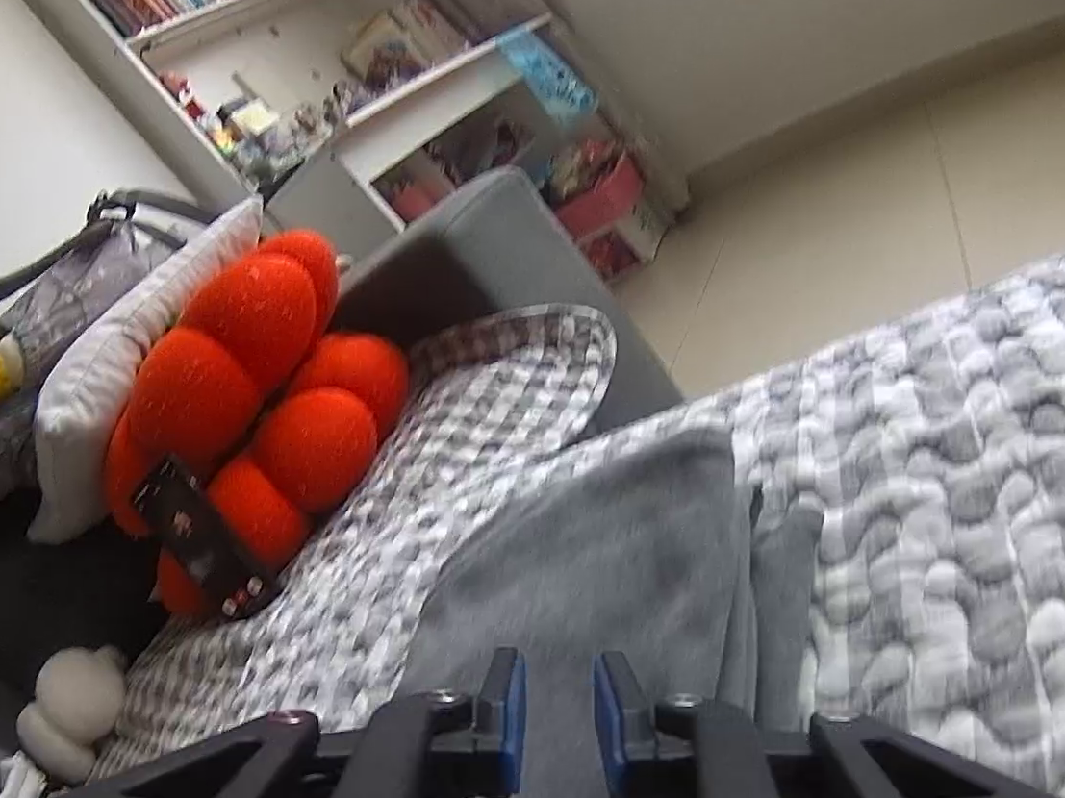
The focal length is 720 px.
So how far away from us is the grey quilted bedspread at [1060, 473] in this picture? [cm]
17.3 cm, roughly.
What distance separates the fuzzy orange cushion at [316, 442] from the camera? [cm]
It's about 62.3 cm away.
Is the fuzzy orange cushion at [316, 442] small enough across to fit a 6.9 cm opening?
No.
